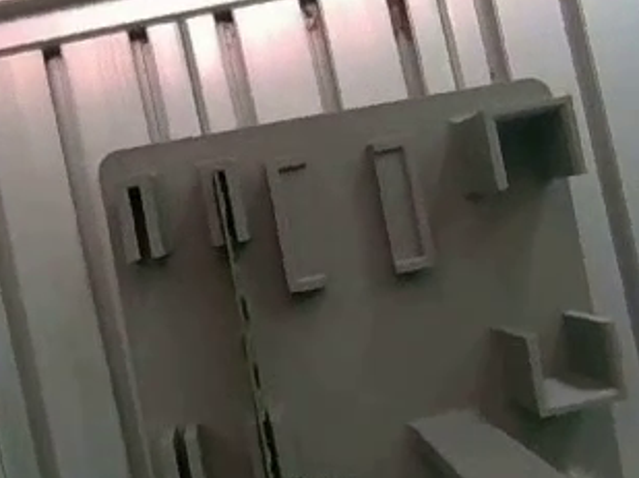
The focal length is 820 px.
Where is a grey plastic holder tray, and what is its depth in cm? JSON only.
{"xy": [435, 356], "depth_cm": 36.5}
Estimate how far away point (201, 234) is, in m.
0.362
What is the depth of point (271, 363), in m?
0.362
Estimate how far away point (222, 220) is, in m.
0.344
